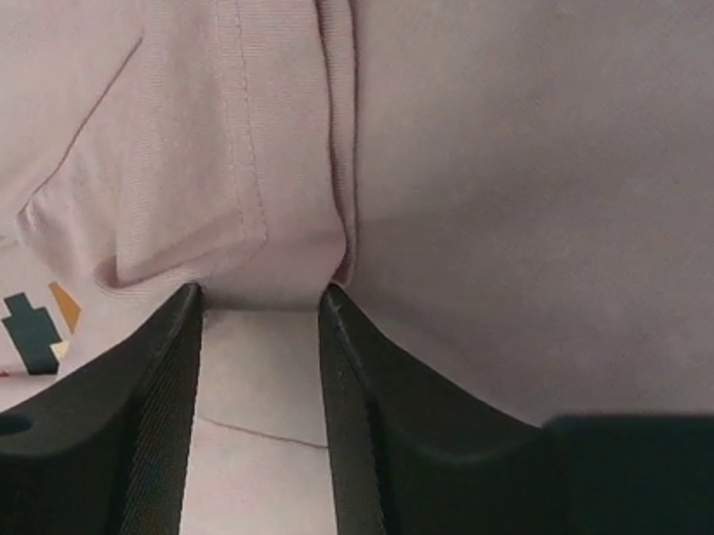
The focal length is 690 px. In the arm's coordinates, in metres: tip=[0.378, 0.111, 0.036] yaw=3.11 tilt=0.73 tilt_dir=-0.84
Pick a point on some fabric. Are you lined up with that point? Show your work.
Fabric: pixel (462, 52)
Going straight down, the gripper lands at: (303, 266)
Gap right in the picture: about 0.033 m
Gap up in the picture: about 0.053 m
Picture right, in the arm's axes = (cos(yaw), sin(yaw)) = (cos(3.11), sin(3.11)) = (-1.000, 0.032)
Picture up, in the arm's axes = (-sin(yaw), cos(yaw)) = (-0.032, -1.000)
Move = gap right * picture right + gap up * picture up = 0.033 * (-1.000, 0.032) + 0.053 * (-0.032, -1.000) = (-0.035, -0.052) m
Goal = tip + move = (0.378, 0.111) + (-0.035, -0.052) = (0.343, 0.059) m
Length of the move = sqrt((-0.035)^2 + (-0.052)^2) = 0.063 m
Lined up (within 0.02 m)? 0.063 >= 0.02, so no
